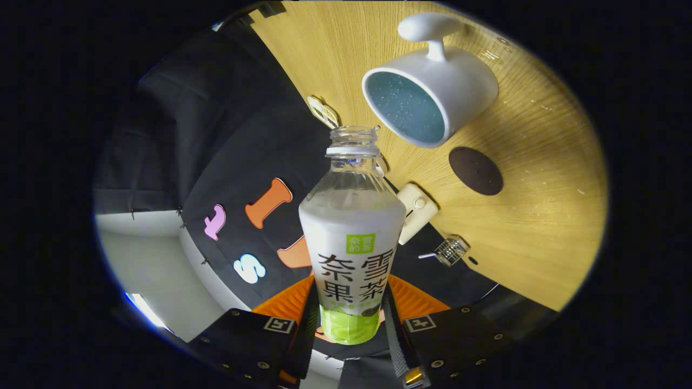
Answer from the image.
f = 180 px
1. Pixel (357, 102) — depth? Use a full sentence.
The depth of pixel (357, 102) is 34.5 centimeters.
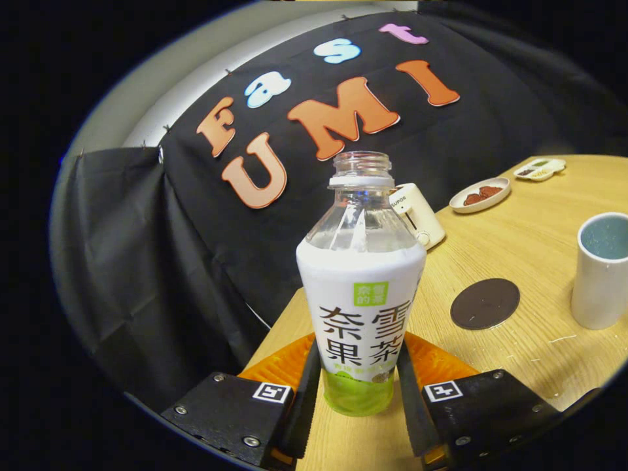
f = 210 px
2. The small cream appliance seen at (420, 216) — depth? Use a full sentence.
The depth of the small cream appliance seen at (420, 216) is 37.3 centimeters.
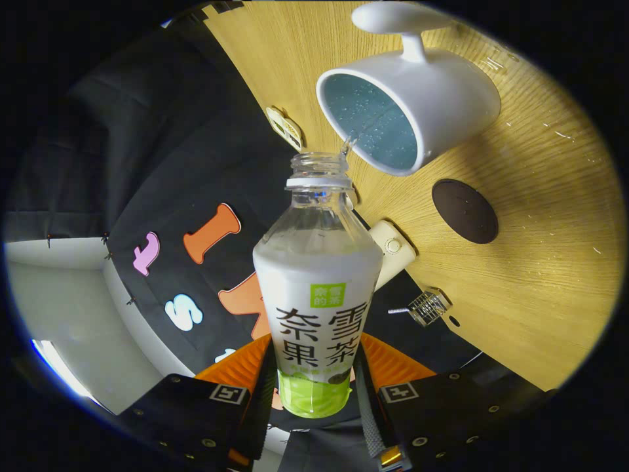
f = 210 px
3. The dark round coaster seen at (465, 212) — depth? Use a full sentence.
The depth of the dark round coaster seen at (465, 212) is 19.3 centimeters.
